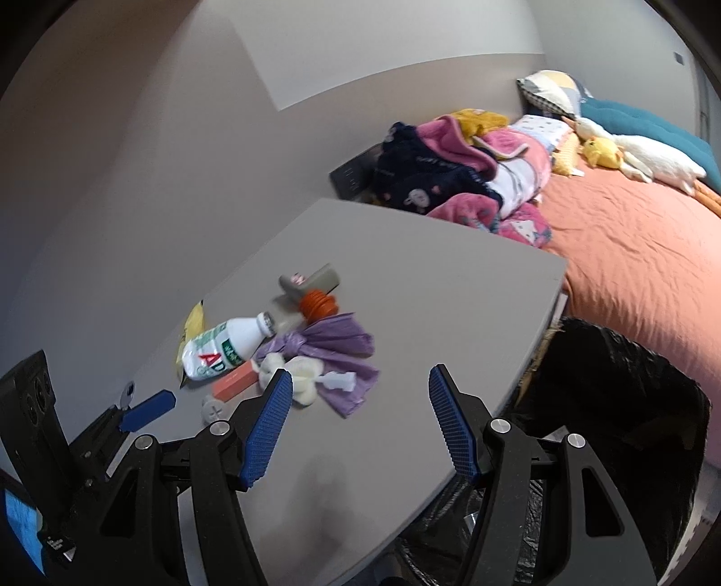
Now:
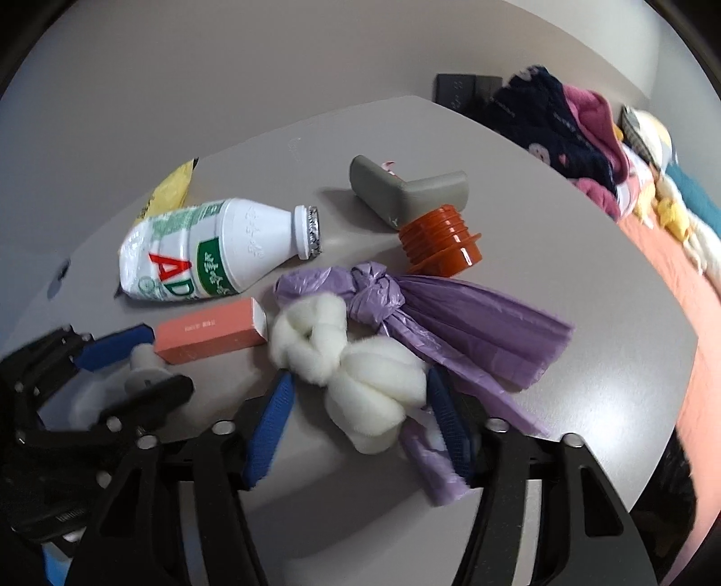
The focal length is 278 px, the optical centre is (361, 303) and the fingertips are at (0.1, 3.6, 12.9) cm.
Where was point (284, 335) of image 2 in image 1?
[261, 374]
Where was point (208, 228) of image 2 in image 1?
[223, 335]
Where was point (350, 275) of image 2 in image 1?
[283, 339]
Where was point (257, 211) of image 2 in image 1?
[242, 322]
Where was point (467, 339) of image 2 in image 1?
[333, 343]
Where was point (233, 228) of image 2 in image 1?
[234, 332]
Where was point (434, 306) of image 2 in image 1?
[317, 336]
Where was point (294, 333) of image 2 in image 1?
[264, 373]
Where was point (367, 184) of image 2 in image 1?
[288, 290]
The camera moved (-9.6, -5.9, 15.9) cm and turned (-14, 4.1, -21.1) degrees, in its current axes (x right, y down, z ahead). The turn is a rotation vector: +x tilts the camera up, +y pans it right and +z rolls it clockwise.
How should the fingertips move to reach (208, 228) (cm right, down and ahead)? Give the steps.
Same point in image 1: (223, 335)
Lens distortion: too large to triangulate
Depth ≈ 13.6 cm
Right of the camera ≈ -8.7 cm
Down from the camera ≈ -4.3 cm
Offset = (right, down, depth) - fingertips = (-8.7, -4.3, 13.6) - (0.1, 3.6, 12.9) = (-8.8, -7.9, 0.7) cm
Would the fingertips close on that exact spot? no
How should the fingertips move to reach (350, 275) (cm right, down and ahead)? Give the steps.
Same point in image 1: (283, 339)
Lens distortion: small
Without the rotation = (283, 339) rotated by (14, -4.1, 21.1) degrees = (265, 237)
Disparity in x = 265 - 350 = -85 px
Pixels from centre = 265 - 361 = -96 px
Depth = (focal length · move right - pixels from centre · move ahead) / disparity = (278 · (-9.6) - (-96) · 15.9) / (-85) = (-2668.8 - (-1526.4)) / (-85) = -1142.4 / (-85) = 13.4 cm
Right of the camera = (x - centre x) · depth / focal length = (350 - 361) · 13.4 / 278 = -0.5 cm
Down from the camera = (y - centre y) · depth / focal length = (275 - 303) · 13.4 / 278 = -1.3 cm
Offset = (right, down, depth) - fingertips = (-0.5, -1.3, 13.4) - (0.1, 3.6, 12.9) = (-0.6, -4.9, 0.5) cm
Would the fingertips close on that exact spot? no
